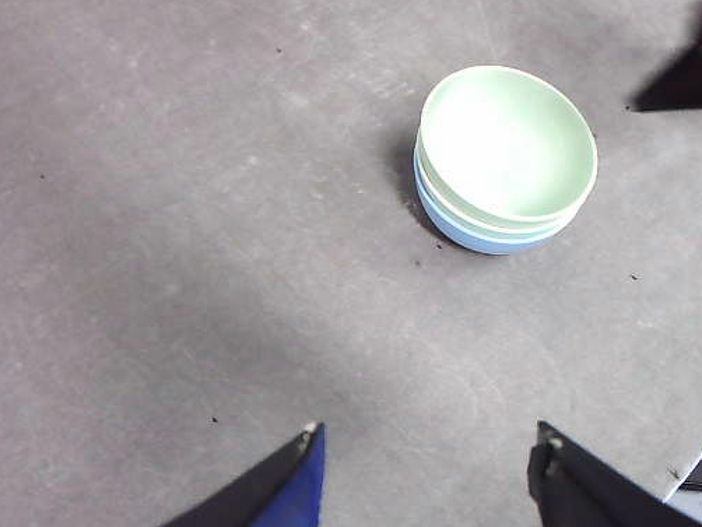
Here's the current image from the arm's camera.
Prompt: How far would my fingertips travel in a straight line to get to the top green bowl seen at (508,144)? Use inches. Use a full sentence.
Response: Measured at the fingertips, my distance to the top green bowl is 17.1 in.

